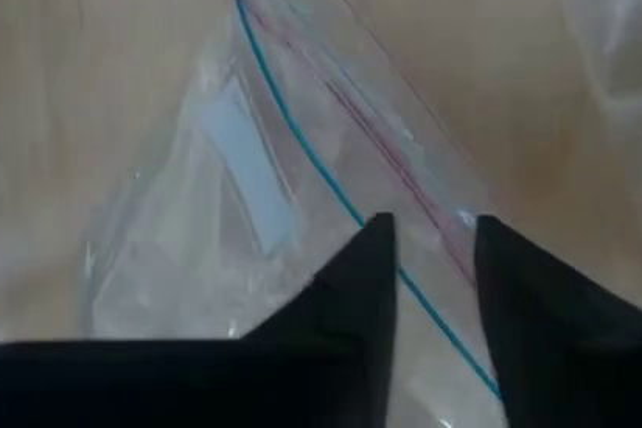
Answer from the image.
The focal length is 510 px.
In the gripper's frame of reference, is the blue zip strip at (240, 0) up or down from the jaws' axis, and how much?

It's 0.045 m up.

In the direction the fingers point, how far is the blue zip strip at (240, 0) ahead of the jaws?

Roughly 0.054 m ahead of the tips.

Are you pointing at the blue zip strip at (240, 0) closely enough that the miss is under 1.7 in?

no

